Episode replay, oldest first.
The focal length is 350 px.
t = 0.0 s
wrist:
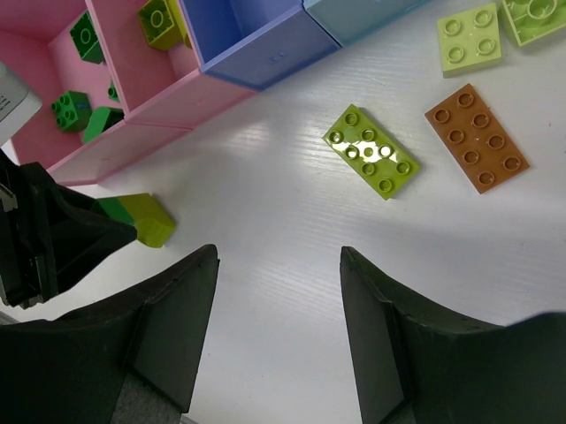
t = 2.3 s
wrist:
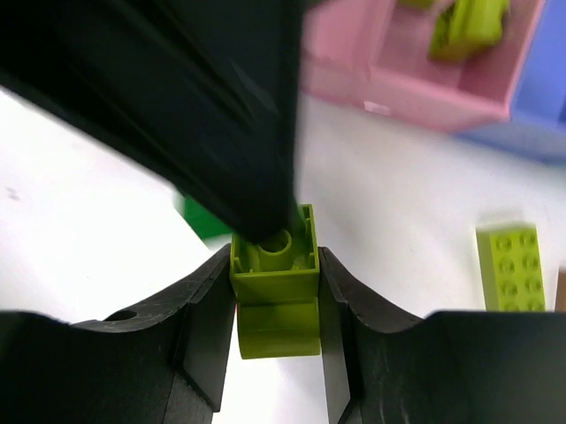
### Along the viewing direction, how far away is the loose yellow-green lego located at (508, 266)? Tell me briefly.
It's 23 cm away.

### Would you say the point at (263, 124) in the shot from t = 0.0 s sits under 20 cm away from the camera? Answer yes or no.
no

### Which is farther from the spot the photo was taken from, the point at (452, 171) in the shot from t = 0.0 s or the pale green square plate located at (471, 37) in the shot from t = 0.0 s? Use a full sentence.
I'd go with the point at (452, 171) in the shot from t = 0.0 s.

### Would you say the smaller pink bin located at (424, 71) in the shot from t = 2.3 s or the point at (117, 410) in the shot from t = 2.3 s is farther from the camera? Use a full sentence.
The smaller pink bin located at (424, 71) in the shot from t = 2.3 s, it's more distant.

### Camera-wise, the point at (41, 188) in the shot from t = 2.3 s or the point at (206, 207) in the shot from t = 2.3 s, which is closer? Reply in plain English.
The point at (206, 207) in the shot from t = 2.3 s, I think.

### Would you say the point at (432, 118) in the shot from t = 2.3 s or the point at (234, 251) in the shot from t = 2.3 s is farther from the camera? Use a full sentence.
The point at (432, 118) in the shot from t = 2.3 s is more distant.

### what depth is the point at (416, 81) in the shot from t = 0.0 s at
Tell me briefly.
The depth is 23 cm.

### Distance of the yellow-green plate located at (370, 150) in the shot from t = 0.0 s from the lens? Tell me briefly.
Estimated at 23 cm.

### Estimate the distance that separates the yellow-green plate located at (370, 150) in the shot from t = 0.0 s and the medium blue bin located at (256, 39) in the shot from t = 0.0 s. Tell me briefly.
10 cm or so.

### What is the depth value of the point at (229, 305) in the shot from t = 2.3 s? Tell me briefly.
The depth is 12 cm.

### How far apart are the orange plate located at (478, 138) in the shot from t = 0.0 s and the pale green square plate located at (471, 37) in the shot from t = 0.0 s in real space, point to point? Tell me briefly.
6 cm

